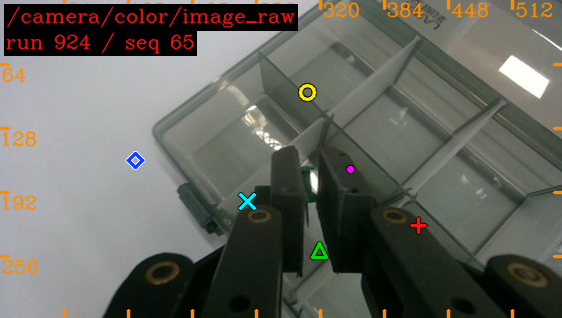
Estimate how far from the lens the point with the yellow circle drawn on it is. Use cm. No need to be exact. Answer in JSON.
{"answer_cm": 18}
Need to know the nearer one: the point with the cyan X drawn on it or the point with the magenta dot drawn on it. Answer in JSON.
{"answer": "point with the magenta dot drawn on it"}
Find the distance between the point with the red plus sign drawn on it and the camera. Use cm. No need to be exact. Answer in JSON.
{"answer_cm": 7}
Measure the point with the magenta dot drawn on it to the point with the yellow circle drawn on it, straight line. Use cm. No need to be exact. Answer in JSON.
{"answer_cm": 11}
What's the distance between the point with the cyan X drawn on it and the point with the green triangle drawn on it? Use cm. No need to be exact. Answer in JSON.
{"answer_cm": 6}
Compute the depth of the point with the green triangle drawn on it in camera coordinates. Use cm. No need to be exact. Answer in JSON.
{"answer_cm": 15}
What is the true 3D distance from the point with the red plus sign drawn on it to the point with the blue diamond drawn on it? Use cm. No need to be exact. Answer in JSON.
{"answer_cm": 16}
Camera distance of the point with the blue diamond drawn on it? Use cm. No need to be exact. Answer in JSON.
{"answer_cm": 17}
